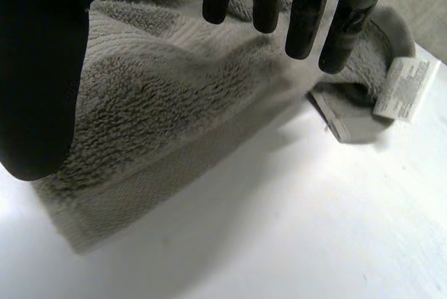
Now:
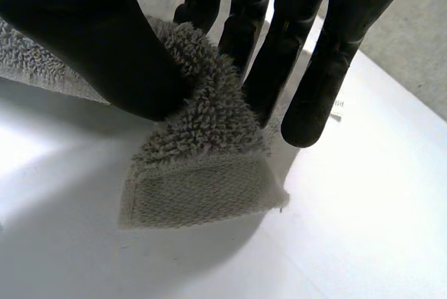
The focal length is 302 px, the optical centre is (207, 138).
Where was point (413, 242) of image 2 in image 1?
out of view
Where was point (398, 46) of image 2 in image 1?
out of view
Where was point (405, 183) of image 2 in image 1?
out of view
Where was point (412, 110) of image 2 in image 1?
out of view
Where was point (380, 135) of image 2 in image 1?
out of view
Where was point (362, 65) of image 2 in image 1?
out of view
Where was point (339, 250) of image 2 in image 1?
out of view
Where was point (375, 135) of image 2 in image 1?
out of view
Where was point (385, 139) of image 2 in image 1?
out of view
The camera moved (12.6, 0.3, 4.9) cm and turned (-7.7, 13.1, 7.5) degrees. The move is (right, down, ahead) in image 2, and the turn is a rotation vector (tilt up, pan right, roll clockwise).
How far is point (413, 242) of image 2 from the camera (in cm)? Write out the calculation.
In image 1: out of view, so can't triangulate
Depth: about 24.0 cm
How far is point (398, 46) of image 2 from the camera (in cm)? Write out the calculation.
In image 1: out of view, so can't triangulate
Depth: about 55.4 cm
